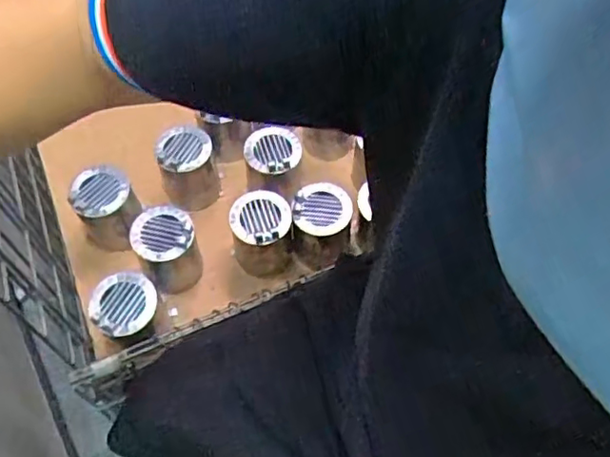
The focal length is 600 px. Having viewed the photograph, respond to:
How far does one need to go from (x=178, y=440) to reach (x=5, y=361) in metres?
0.444

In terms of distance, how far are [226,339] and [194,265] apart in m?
0.225

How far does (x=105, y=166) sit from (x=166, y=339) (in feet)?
0.930

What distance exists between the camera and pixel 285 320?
73.2cm

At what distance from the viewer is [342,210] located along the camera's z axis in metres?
0.849

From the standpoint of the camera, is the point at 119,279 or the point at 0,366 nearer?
the point at 119,279

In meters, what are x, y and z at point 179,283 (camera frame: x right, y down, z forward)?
(-0.189, 0.083, 0.905)

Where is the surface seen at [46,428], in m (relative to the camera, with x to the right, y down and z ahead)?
(-0.454, 0.352, 1.067)

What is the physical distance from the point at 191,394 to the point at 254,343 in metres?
0.092

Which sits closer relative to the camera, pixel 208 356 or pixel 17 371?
pixel 208 356

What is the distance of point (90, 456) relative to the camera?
1165 mm

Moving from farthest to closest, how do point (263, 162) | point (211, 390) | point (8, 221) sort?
point (263, 162), point (8, 221), point (211, 390)

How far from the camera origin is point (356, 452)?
52.5 cm

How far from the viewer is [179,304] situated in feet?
2.956

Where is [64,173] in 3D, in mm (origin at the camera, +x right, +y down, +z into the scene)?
(-350, -80, 875)

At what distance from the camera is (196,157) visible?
896mm

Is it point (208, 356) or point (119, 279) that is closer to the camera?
point (208, 356)

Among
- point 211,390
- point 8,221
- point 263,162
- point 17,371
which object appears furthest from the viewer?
point 17,371

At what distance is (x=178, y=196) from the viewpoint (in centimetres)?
94.0

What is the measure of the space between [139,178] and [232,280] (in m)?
0.229

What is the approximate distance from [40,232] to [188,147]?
0.798ft

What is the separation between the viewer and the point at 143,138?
898 mm

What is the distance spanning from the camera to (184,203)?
963 mm
